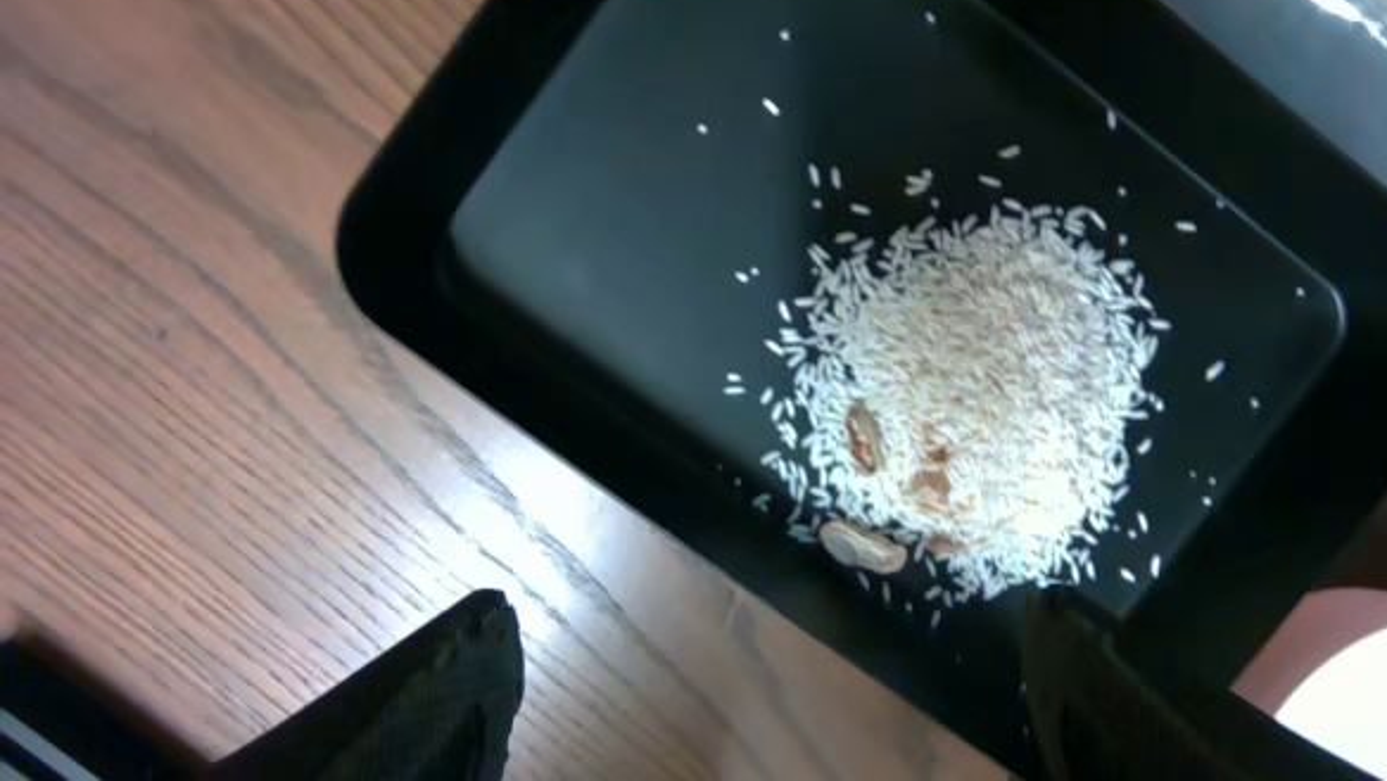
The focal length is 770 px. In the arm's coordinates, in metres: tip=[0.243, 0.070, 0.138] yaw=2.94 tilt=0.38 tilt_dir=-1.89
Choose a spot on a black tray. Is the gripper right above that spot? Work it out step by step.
Black tray: at (642, 233)
Going straight down, the gripper lands at: (738, 427)
Error right in the image ≈ -0.030 m
Error up in the image ≈ 0.059 m
Image right, in the arm's axes = (cos(yaw), sin(yaw)) = (cos(2.94), sin(2.94)) = (-0.980, 0.200)
Image up, in the arm's axes = (-sin(yaw), cos(yaw)) = (-0.200, -0.980)
Move = error right × image right + error up × image up = -0.030 × (-0.980, 0.200) + 0.059 × (-0.200, -0.980) = (0.018, -0.064) m
New position = tip + move = (0.243, 0.070) + (0.018, -0.064) = (0.261, 0.006) m
Distance to move = √(0.018² + (-0.064)²) = 0.066 m
Lined up (within 0.02 m)? 0.066 ≥ 0.02, so no
